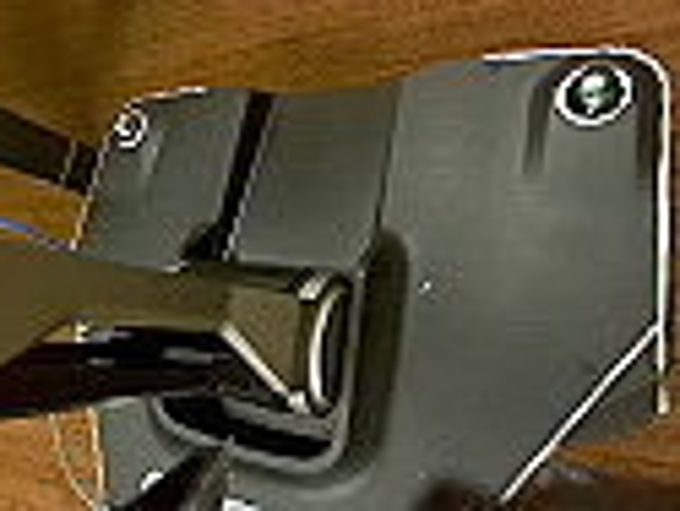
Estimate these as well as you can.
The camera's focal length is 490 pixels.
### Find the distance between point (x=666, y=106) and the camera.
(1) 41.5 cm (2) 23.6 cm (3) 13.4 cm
(1)

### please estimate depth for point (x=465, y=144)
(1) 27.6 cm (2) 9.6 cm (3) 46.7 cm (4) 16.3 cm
(3)

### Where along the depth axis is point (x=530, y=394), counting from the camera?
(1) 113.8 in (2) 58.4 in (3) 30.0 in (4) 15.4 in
(4)

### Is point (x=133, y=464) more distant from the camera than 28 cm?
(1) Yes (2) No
(1)

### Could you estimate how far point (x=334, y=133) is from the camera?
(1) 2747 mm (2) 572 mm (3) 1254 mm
(2)

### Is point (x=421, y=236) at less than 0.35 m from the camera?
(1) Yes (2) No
(2)

